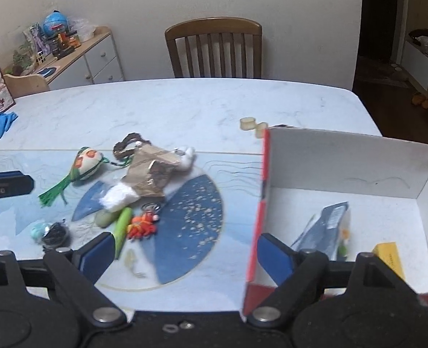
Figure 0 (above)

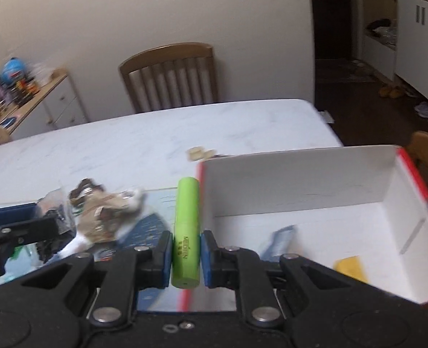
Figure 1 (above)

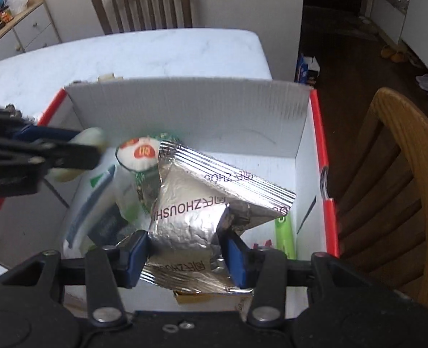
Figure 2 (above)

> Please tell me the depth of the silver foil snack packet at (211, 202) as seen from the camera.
13.5 centimetres.
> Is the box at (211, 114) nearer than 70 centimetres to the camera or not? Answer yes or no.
Yes.
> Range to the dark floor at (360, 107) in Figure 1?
196.7 centimetres.
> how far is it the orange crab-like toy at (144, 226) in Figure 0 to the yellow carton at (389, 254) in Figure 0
33.2 centimetres.
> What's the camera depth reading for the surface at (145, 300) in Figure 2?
23.4 centimetres.
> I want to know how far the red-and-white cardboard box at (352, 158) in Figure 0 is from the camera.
34.5 centimetres.
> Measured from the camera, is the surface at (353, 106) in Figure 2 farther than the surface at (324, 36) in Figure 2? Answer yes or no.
No.
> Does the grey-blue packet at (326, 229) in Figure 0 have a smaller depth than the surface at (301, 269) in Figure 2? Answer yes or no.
No.
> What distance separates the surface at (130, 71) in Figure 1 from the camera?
116.0 centimetres.
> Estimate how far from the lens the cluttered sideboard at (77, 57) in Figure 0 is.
97.3 centimetres.
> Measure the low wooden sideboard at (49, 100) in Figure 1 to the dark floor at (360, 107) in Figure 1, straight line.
219.3 centimetres.
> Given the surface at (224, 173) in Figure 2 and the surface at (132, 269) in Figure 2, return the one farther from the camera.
The surface at (224, 173) in Figure 2.
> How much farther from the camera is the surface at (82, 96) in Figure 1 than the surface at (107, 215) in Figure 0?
94.5 centimetres.
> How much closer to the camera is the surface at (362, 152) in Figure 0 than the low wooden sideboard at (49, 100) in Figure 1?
70.9 centimetres.
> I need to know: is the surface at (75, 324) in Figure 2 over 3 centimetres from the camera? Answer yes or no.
Yes.
